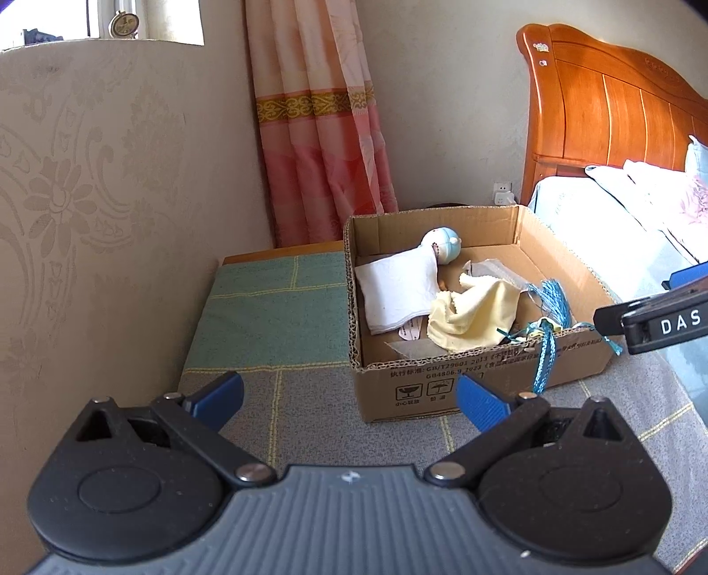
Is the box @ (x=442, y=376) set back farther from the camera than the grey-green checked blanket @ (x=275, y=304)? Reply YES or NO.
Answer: NO.
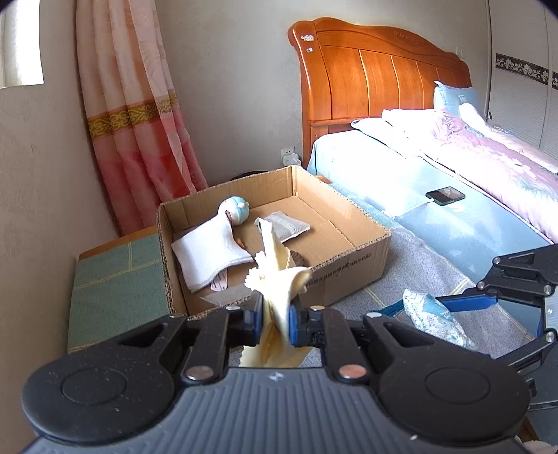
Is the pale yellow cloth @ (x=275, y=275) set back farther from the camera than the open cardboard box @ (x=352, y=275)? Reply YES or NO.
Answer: NO.
